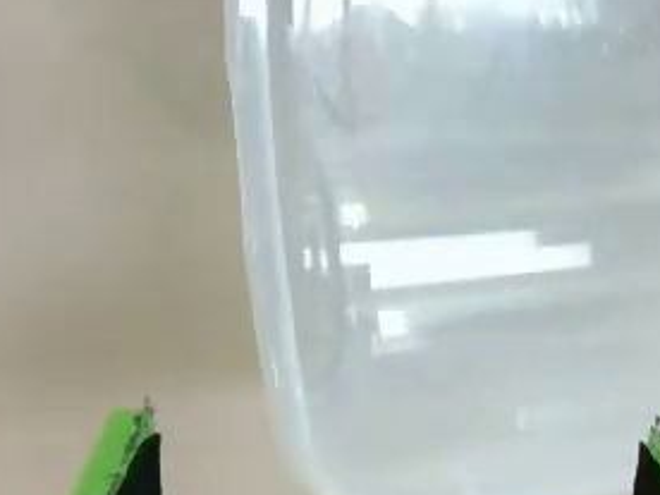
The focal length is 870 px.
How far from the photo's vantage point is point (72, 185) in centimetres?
37.9

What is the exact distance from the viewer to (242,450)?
41.2 cm

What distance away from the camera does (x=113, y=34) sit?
14.59 inches

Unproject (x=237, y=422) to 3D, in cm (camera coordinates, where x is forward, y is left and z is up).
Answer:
(41.0, 4.4, -8.4)

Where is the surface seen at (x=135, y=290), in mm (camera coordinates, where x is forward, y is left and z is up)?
(392, 90, -20)

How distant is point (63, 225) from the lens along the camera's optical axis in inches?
14.92

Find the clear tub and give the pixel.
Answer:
[634, 426]

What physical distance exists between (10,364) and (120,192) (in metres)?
0.093

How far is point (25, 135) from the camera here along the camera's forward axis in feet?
1.203

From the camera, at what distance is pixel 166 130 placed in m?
0.392

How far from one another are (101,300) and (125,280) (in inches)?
0.56

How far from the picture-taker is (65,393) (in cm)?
38.0

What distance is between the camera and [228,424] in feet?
1.342
